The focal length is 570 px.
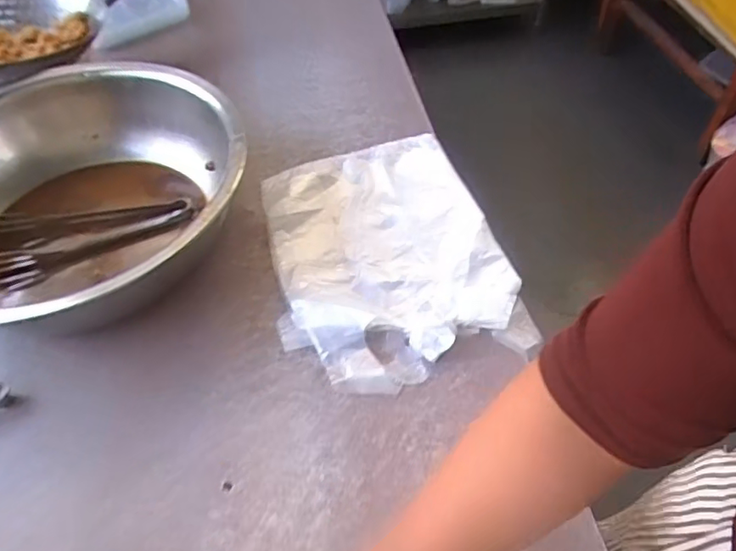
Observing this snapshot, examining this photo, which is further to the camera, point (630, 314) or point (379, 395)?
point (379, 395)

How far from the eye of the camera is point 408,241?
2.242 ft

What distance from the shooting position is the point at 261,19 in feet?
3.797

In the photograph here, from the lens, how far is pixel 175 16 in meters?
1.051

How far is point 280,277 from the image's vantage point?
654mm

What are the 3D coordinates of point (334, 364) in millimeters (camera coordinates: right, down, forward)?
(-34, 90, 577)

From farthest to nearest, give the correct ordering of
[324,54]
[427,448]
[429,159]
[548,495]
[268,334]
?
[324,54] > [429,159] > [268,334] > [427,448] > [548,495]

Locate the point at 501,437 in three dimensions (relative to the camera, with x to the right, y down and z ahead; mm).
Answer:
(83, 102, 352)

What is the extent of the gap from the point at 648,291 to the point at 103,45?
104.4 centimetres

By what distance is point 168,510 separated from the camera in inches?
20.24

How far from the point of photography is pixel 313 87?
2.857 ft

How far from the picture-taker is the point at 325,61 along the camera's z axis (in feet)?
2.903

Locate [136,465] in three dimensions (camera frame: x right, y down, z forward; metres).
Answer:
(-0.213, 0.176, 0.538)

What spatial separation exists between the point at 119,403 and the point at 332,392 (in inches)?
8.14

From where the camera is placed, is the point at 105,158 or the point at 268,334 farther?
the point at 105,158

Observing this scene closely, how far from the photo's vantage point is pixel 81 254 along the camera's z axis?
27.37 inches

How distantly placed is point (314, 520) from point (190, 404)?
0.168 meters

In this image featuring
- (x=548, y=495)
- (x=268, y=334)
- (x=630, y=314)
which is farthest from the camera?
(x=268, y=334)

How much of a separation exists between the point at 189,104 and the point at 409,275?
1.196 ft

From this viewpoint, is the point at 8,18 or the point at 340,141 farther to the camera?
the point at 8,18

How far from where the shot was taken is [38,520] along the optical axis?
1.697ft

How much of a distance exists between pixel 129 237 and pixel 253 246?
0.150 metres

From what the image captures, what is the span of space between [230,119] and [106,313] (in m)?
0.253
